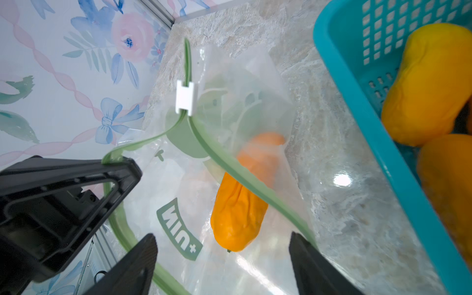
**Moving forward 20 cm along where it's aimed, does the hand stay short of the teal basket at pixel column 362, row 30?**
no

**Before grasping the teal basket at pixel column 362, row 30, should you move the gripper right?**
yes

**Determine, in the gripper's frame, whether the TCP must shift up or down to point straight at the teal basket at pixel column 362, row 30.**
To aim directly at the teal basket at pixel column 362, row 30, the end effector must shift, in its own frame, up.

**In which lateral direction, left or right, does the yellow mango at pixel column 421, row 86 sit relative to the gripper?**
In this image, the yellow mango at pixel column 421, row 86 sits on the gripper's right.

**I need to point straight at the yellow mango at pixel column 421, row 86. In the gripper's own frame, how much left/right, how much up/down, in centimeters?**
To center the yellow mango at pixel column 421, row 86 on the tool axis, the gripper moves 18.8 cm to the right and 6.6 cm up.

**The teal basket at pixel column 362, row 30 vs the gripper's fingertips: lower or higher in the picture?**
In the picture, the teal basket at pixel column 362, row 30 appears higher than the gripper's fingertips.

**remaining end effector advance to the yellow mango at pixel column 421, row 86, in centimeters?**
The remaining forward travel before the fingers are even with the yellow mango at pixel column 421, row 86 is 10.6 cm.

